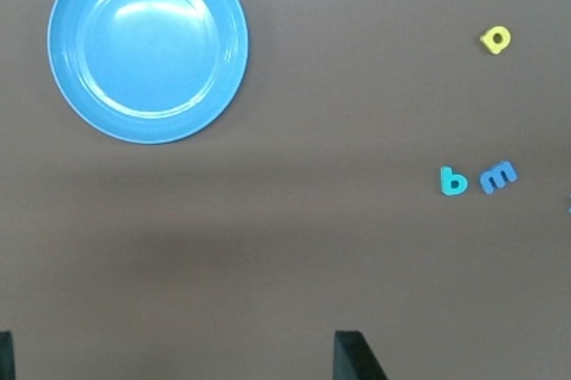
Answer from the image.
From the hand camera's perspective, the blue plate at (147, 41) is offset from the gripper centerline by 0.127 m up.
Compared with the jaws, the blue plate at (147, 41) is off to the left.
To be level with the blue plate at (147, 41), the gripper must still advance 0.399 m.
